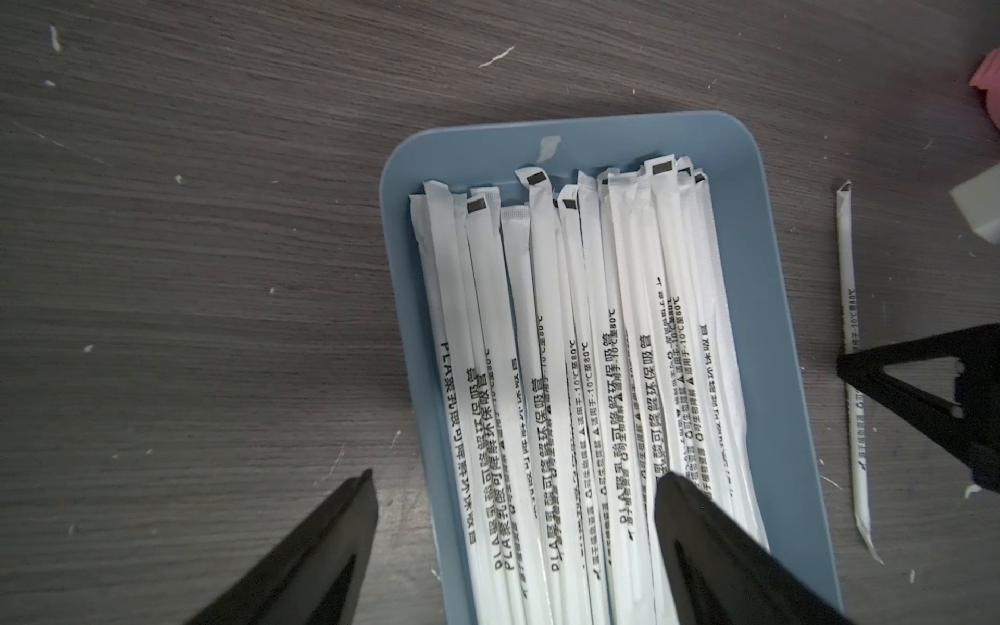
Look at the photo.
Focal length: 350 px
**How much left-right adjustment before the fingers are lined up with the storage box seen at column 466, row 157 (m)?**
0.018 m left

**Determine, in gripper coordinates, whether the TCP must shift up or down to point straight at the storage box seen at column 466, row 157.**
up

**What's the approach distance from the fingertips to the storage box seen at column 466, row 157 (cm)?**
11.0 cm

